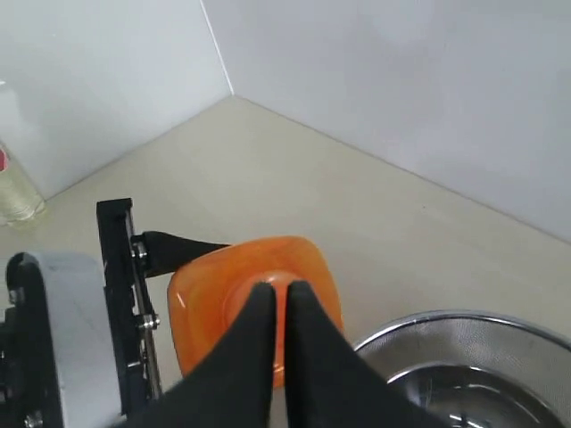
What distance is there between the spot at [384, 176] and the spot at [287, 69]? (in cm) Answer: ~21.3 cm
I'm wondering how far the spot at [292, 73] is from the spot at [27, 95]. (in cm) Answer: ~38.8 cm
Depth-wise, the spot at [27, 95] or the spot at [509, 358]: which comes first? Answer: the spot at [509, 358]
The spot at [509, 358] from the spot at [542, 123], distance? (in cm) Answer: ~20.7 cm
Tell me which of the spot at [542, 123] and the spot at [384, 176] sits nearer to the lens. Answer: the spot at [542, 123]
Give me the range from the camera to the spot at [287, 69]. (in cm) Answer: ~64.3 cm
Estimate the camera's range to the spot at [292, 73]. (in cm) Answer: ~64.1 cm
